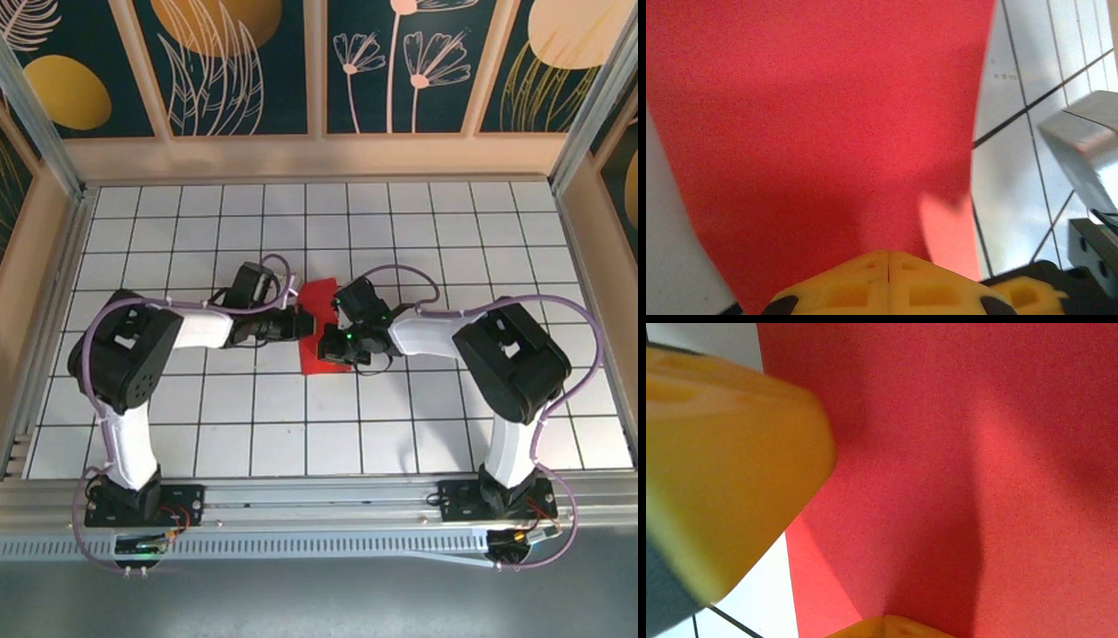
the paper seen at (983, 441) left/right from fingers: right: 20 mm
Up or down in image to aim the fingers at the paper seen at (983, 441): up
